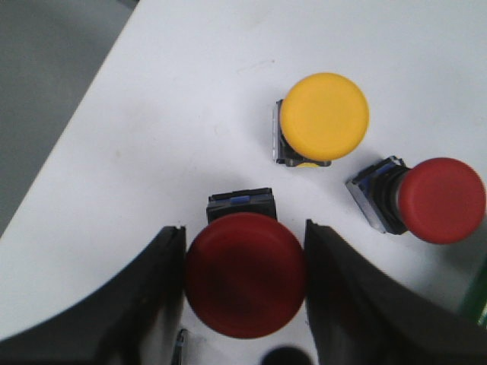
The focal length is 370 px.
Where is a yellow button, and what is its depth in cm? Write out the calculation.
Location: (323, 115)
Opposite edges: (281, 116), (369, 116)
Apparent size = 369 - 281 = 88 px
Real size ≈ 3.8 cm
Depth = focal length × real size / apparent size = 370 × 3.8 / 88 = 16.0 cm
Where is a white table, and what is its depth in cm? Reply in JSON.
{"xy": [153, 114], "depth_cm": 23.1}
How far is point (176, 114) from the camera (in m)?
0.231
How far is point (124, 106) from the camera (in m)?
0.230
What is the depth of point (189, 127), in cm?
23.1
